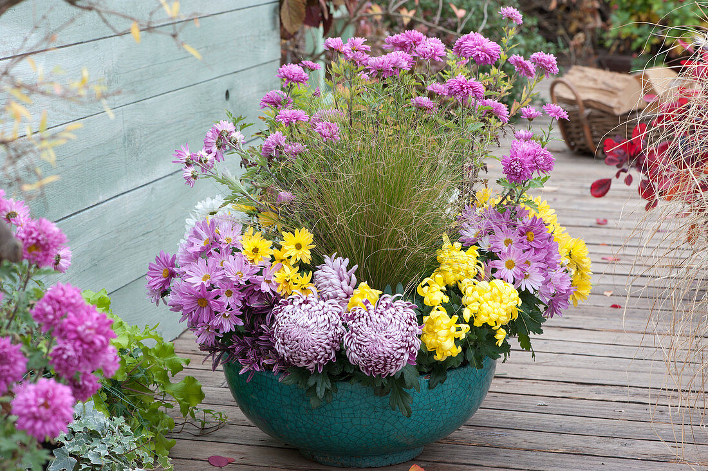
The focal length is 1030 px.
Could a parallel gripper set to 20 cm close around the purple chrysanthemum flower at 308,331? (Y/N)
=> Y
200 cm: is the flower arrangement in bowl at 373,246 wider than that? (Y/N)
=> N
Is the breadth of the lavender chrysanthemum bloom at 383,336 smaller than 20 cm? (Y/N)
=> Y
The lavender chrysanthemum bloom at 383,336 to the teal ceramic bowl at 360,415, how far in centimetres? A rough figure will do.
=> 15 cm
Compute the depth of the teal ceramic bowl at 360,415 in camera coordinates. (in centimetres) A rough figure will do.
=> 148 cm
